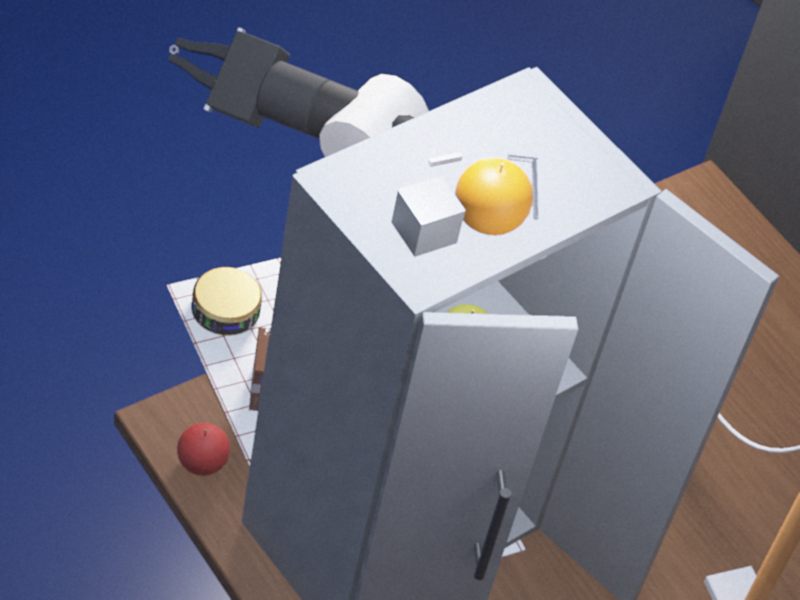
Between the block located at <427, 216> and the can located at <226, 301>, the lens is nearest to the block.
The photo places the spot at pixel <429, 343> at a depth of 1.80 m.
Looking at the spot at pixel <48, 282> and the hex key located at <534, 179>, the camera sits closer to the hex key located at <534, 179>.
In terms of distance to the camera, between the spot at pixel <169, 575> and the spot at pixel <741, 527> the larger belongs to the spot at pixel <169, 575>.
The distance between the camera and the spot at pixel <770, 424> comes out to 2.51 m.
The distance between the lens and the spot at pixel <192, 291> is 2.47 m.
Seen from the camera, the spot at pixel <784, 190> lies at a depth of 2.67 m.
